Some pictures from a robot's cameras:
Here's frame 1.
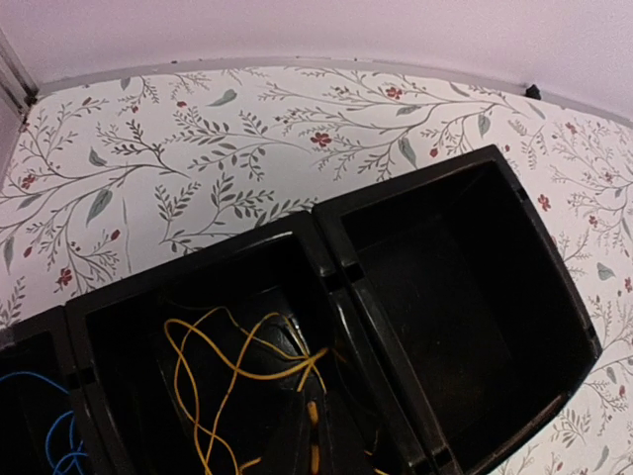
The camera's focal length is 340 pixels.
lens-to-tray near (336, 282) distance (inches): 5.5
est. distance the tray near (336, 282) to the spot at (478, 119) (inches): 9.8
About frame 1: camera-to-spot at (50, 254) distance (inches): 7.9
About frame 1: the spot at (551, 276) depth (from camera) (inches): 6.1
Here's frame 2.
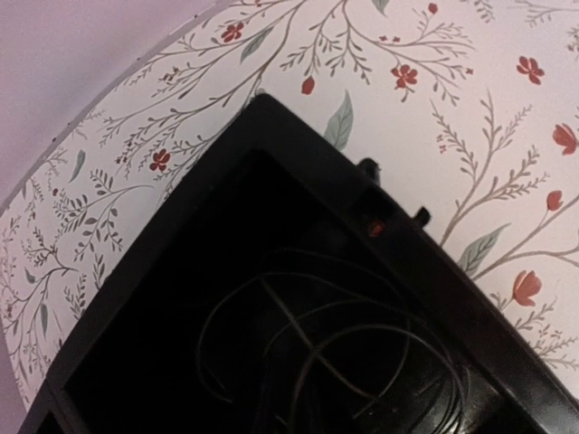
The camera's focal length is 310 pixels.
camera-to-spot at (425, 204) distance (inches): 4.8
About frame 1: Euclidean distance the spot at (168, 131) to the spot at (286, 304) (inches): 6.7
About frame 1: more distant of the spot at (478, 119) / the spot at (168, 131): spot at (478, 119)
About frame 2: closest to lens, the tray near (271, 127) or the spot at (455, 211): tray near (271, 127)
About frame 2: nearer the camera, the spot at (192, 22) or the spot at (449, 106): spot at (449, 106)
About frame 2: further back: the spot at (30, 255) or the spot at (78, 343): spot at (30, 255)
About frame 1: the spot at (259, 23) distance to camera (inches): 10.8
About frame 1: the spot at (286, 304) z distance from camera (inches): 7.9
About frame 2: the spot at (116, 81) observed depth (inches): 8.2
